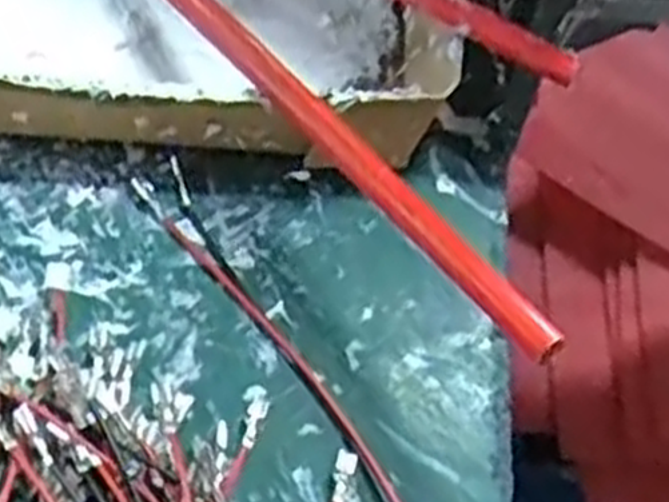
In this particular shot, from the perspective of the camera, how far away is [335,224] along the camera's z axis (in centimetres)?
32.9

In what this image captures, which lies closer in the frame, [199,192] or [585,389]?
[199,192]

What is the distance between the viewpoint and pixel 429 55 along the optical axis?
339mm

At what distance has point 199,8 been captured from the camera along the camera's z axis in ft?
1.051

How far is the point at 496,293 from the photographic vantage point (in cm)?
25.2

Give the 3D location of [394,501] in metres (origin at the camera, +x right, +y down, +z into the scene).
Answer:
(0.016, 0.069, 0.288)

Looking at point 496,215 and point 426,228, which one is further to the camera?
point 496,215

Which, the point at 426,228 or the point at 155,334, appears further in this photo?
the point at 155,334

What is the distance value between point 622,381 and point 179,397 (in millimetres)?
614

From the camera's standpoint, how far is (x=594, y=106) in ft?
2.864

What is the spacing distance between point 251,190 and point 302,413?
75 millimetres

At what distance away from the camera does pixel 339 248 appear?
0.326 m

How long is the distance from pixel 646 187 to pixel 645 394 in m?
0.171

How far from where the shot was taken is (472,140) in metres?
0.347

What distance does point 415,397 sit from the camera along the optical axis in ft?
1.009

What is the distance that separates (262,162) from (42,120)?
2.75 inches

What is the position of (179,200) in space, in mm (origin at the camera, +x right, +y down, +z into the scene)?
(-48, -16, 327)

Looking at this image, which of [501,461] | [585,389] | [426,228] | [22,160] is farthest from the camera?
[585,389]

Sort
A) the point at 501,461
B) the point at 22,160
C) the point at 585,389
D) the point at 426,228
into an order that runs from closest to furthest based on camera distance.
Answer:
the point at 426,228 → the point at 501,461 → the point at 22,160 → the point at 585,389

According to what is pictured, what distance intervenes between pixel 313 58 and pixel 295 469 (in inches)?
5.50

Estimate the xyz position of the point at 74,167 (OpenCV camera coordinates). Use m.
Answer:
(-0.083, -0.026, 0.331)

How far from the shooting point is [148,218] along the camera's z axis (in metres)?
0.324

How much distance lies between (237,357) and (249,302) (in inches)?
0.69
